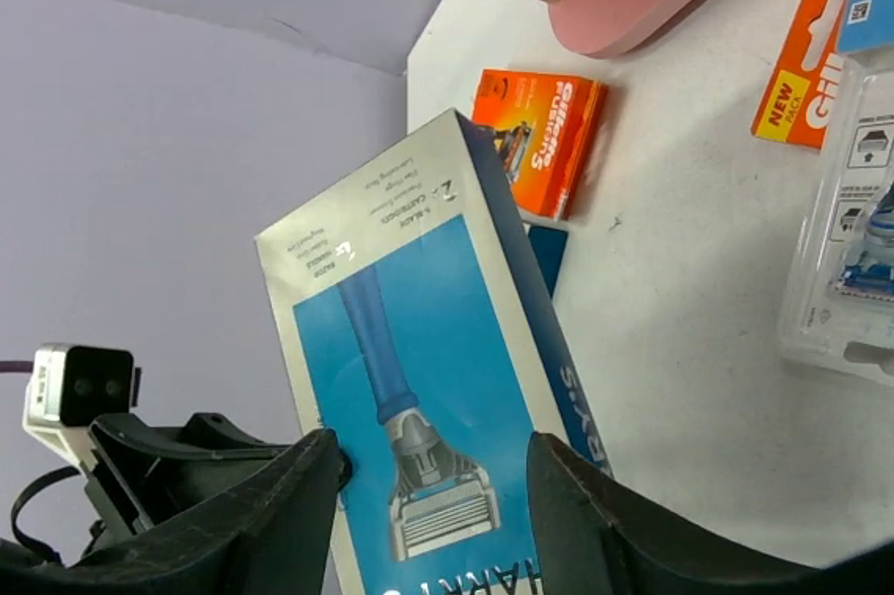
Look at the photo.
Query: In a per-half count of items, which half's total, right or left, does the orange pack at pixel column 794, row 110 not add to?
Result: Left.
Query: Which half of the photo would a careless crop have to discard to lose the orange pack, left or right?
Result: Right.
